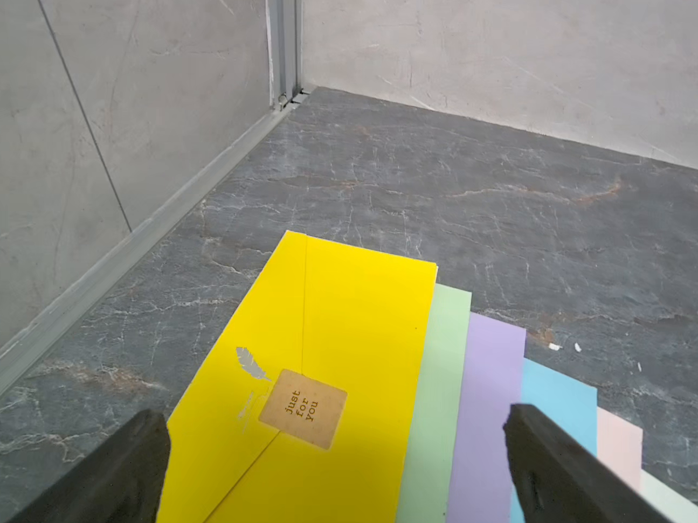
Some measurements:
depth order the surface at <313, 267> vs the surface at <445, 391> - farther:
The surface at <313, 267>
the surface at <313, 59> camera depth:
46.0 cm
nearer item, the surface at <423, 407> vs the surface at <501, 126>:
The surface at <423, 407>
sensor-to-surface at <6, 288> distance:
23.9 cm
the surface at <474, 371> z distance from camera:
20.9 cm
